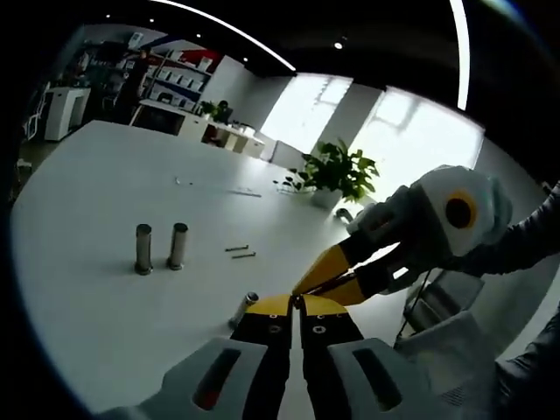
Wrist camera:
Checking: how far is the spot at [215, 297] from my camera right now?
[A] 0.10 meters
[B] 0.42 meters
[C] 0.85 meters
[D] 0.21 meters
[D] 0.21 meters

Depth estimate for the spot at [262, 111], please.
[A] 0.75 meters
[B] 2.41 meters
[C] 1.34 meters
[D] 4.33 meters
[D] 4.33 meters

Work out how far the spot at [276, 221] is from the camera's viewpoint.
[A] 0.51 meters
[B] 1.11 meters
[A] 0.51 meters

What's the camera-distance offset of the spot at [267, 103] beyond the spot at [292, 117]?
[A] 0.20 meters
[B] 0.59 meters
[C] 0.34 meters
[D] 1.03 meters
[B] 0.59 meters

Depth estimate for the spot at [262, 287], please.
[A] 0.27 meters
[B] 0.14 meters
[C] 0.07 meters
[D] 0.03 meters
[A] 0.27 meters

